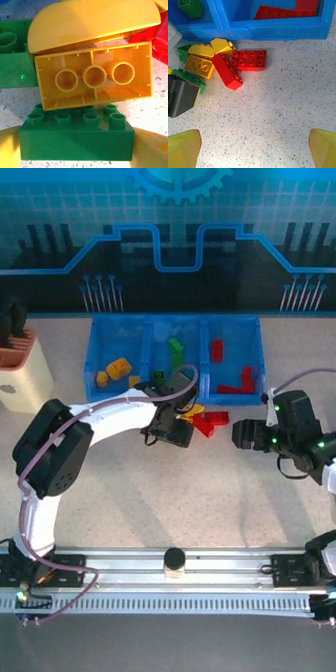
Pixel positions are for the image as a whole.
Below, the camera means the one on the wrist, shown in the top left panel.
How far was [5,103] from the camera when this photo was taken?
0.322 feet

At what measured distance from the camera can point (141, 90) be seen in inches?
3.33

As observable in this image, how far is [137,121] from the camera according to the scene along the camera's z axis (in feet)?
0.358

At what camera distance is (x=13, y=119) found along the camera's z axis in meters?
0.101

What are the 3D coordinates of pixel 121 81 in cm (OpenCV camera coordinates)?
(2.2, -0.2, 8.1)

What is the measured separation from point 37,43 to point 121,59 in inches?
1.97

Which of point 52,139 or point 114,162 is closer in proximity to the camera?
point 52,139

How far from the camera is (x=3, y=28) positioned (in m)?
0.079

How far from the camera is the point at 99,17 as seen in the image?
0.062m

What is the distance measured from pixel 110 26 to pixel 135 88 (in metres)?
0.042

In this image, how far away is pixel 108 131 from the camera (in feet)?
0.240

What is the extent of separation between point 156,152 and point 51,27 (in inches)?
2.87

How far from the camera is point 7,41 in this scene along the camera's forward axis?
0.078 metres

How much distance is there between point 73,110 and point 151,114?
61 millimetres

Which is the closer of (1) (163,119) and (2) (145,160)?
(2) (145,160)

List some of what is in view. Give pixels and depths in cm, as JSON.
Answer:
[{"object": "green brick", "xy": [76, 140], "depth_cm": 7.3}, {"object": "yellow brick", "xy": [94, 78], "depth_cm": 8.7}]

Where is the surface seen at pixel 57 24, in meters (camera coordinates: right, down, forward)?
(-0.012, -0.027, 0.062)
